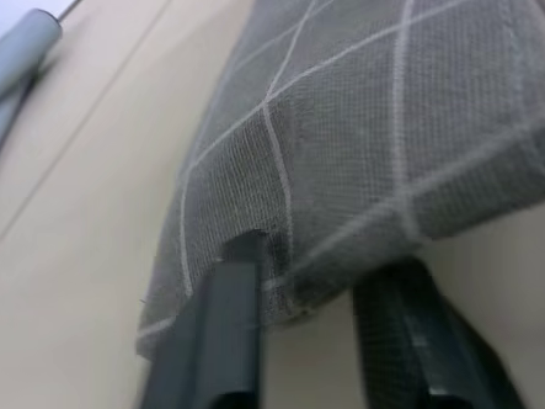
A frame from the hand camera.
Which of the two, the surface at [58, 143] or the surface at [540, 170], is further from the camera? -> The surface at [58, 143]
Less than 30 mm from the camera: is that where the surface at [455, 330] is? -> No
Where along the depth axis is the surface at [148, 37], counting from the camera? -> 382 mm
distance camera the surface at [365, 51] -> 93 mm
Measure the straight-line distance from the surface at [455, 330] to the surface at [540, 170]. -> 24 mm
